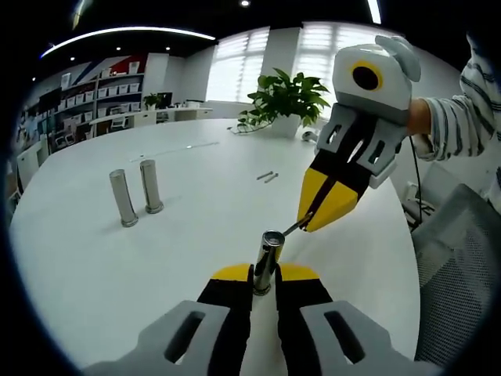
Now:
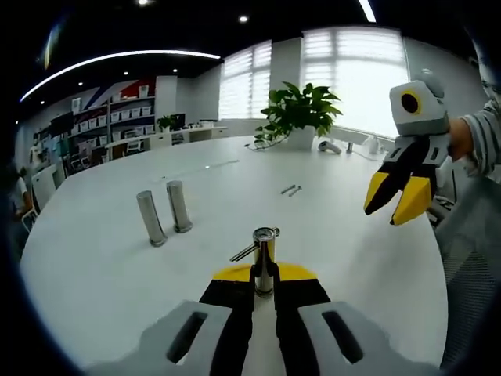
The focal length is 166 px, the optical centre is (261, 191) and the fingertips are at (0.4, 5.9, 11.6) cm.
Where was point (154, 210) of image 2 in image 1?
[126, 190]
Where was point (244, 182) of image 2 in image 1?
[222, 165]
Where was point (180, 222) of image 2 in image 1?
[152, 203]
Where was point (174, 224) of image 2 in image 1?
[145, 204]
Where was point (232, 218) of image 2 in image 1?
[206, 201]
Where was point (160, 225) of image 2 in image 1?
[131, 205]
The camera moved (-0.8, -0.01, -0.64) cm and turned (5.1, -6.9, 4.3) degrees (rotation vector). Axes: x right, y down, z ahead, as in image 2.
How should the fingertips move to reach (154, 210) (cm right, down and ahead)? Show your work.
In image 1: (126, 190)
Lens distortion: too large to triangulate
Depth by eye ≈ 15.9 cm
Right of the camera ≈ -12.1 cm
Down from the camera ≈ 2.2 cm
From the fingertips = (right, down, depth) − fingertips = (-12.1, 2.2, 15.9) − (0.4, 5.9, 11.6) = (-12.5, -3.7, 4.3) cm
Between the fingers? no
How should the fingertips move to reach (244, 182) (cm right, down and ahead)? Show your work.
In image 1: (222, 165)
Lens distortion: small
Corrected for the turn = (222, 165) rotated by (-5.1, 6.9, -4.3) degrees = (242, 183)
Parallax in x = 242 − 244 = -2 px, too small to triangulate
Depth by eye ≈ 36.5 cm
Right of the camera = (x − centre x) × depth ÷ focal length = (244 − 261) × 36.5 ÷ 166 = -3.7 cm
Down from the camera = (y − centre y) × depth ÷ focal length = (182 − 191) × 36.5 ÷ 166 = -2.0 cm
From the fingertips = (right, down, depth) − fingertips = (-3.7, -2.0, 36.5) − (0.4, 5.9, 11.6) = (-4.1, -7.9, 24.9) cm
Between the fingers? no
